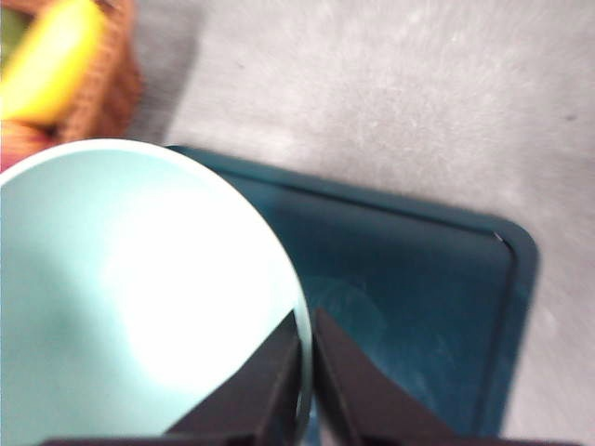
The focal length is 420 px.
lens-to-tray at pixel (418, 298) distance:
24.7 cm
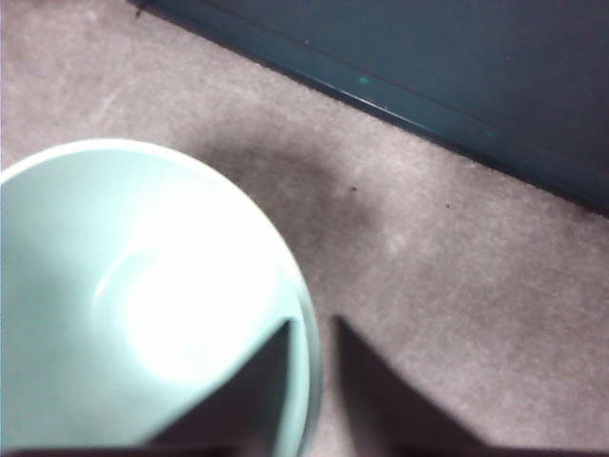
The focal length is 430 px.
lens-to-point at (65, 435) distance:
14.1 cm
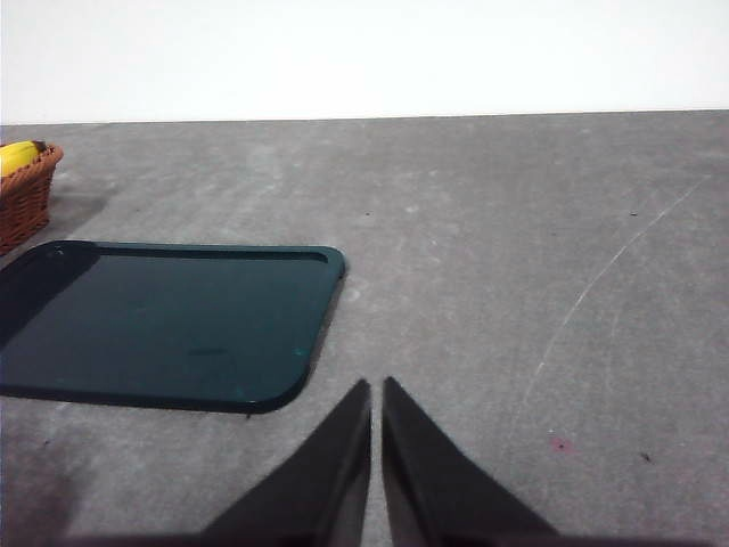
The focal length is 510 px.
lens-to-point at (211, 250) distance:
41.4 cm
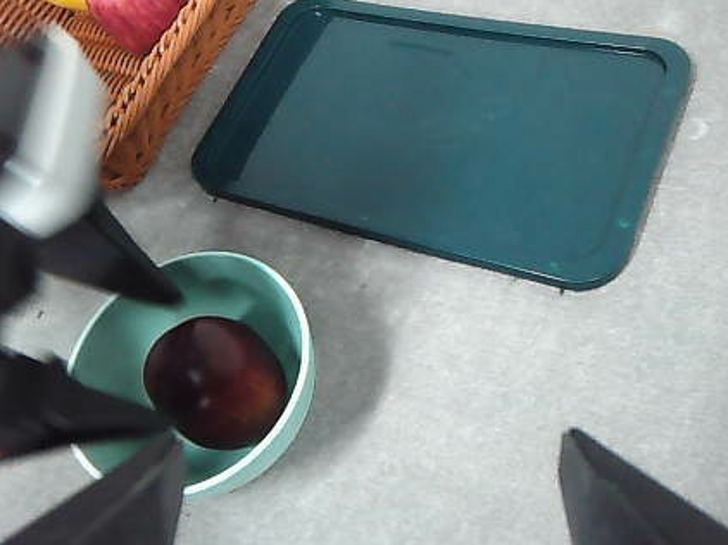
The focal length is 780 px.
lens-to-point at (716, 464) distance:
32.9 cm
